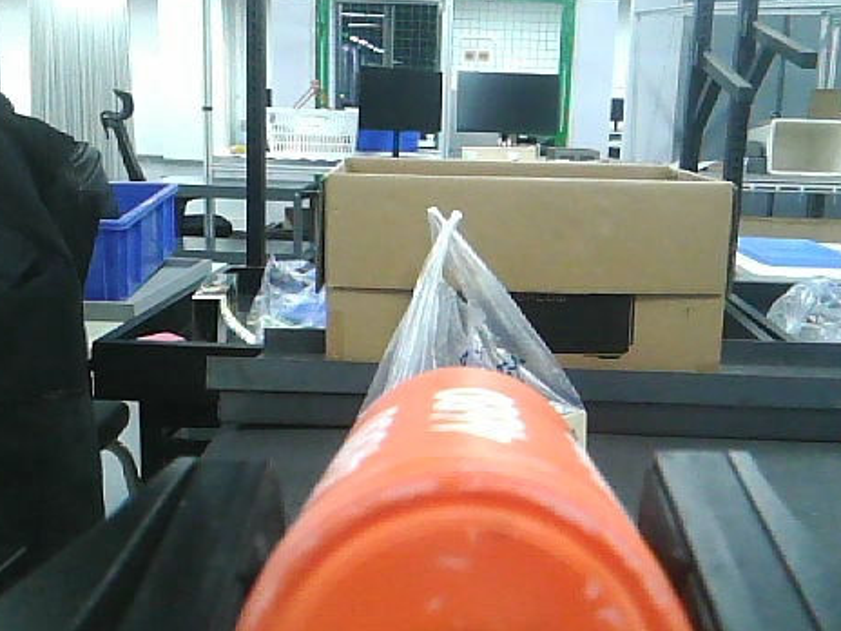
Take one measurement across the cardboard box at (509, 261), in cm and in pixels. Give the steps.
Physical span ≈ 43.9 cm
Opposite edges: (325, 256), (725, 269)
Span in pixels = √((725 - 325)² + (269 - 256)²) = 400 px
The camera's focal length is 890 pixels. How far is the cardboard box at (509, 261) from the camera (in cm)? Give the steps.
Distance from the camera = focal length · physical span / span in pixels = 890 · 43.9 / 400 = 97.7 cm
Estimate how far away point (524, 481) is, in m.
0.081
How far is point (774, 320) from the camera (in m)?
1.689
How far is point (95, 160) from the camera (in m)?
1.223
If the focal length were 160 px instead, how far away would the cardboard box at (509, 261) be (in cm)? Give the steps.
Distance from the camera = focal length · physical span / span in pixels = 160 · 43.9 / 400 = 17.6 cm
